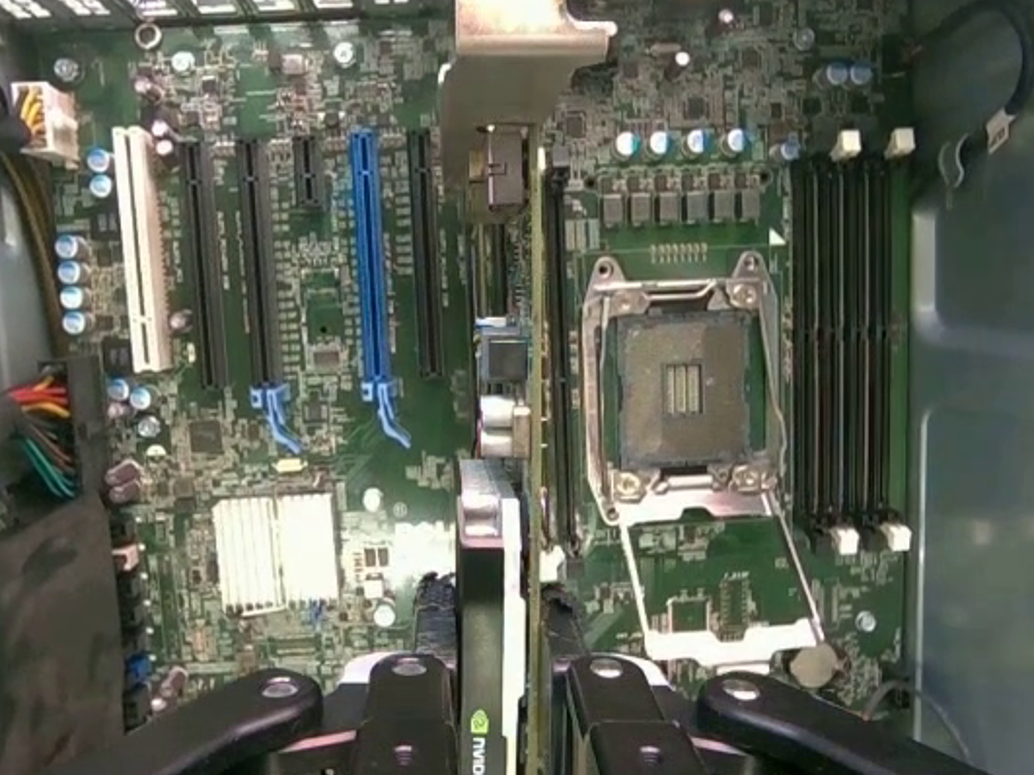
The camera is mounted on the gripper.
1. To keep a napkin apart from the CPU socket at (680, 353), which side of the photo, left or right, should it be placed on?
left
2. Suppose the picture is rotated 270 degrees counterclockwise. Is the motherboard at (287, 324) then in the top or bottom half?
top
